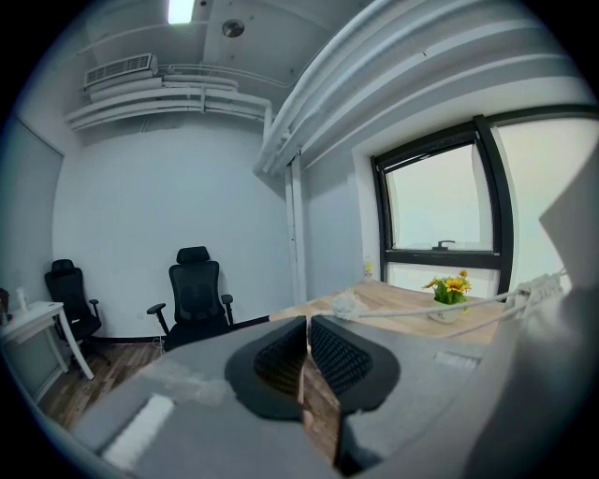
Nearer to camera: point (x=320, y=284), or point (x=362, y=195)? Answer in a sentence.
Between point (x=320, y=284) and point (x=362, y=195), the lens is nearest to point (x=362, y=195).
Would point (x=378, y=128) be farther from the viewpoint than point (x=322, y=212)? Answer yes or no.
No.
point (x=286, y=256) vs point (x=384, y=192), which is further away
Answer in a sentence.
Between point (x=286, y=256) and point (x=384, y=192), the greater distance from the camera belongs to point (x=286, y=256).
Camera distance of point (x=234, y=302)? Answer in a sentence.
Seen from the camera, point (x=234, y=302) lies at a depth of 1.53 meters.
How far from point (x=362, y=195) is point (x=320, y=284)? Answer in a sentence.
A straight line from point (x=320, y=284) to point (x=362, y=195) would be 1.04 meters long.
